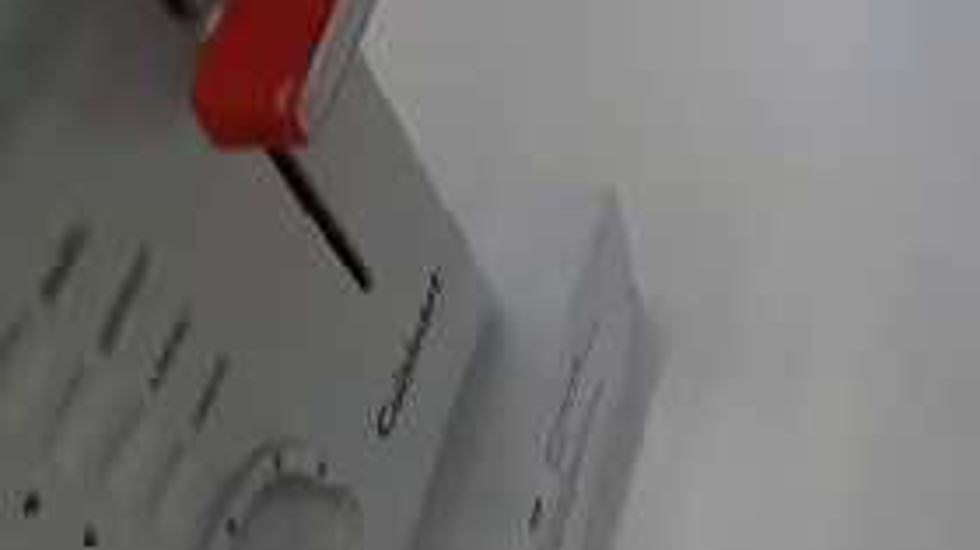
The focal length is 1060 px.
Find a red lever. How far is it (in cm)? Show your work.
Location: (267, 57)
Edge pixels: (219, 29), (339, 86)
Size in pixels = sqrt((339 - 219)^2 + (86 - 29)^2) = 133 px
Physical size: about 2.2 cm
Distance = focal length * physical size / size in pixels = 1060 * 2.2 / 133 = 17.5 cm
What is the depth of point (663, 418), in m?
0.332
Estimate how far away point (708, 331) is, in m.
0.341
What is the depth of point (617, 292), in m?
0.323
